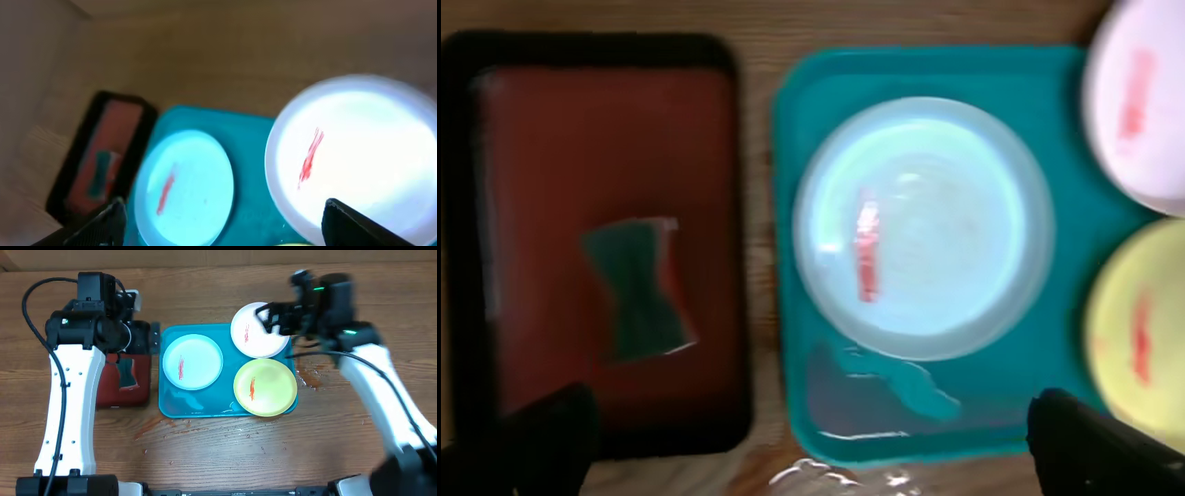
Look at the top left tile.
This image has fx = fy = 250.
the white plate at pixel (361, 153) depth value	27.9 cm.
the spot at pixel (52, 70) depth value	85.1 cm.
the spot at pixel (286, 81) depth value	37.8 cm.
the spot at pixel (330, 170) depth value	29.1 cm.
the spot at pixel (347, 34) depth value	35.3 cm.
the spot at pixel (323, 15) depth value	38.7 cm.
